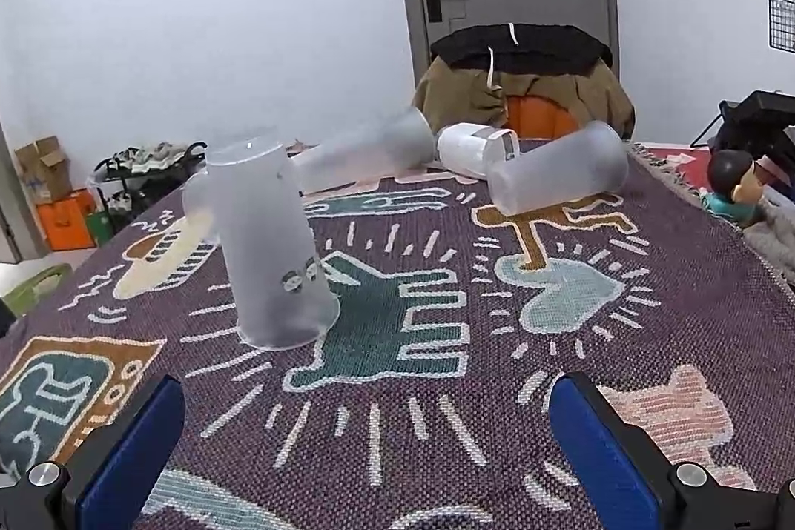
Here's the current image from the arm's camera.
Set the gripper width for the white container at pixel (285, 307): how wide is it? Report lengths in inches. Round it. 3
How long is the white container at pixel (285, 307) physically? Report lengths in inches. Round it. 6
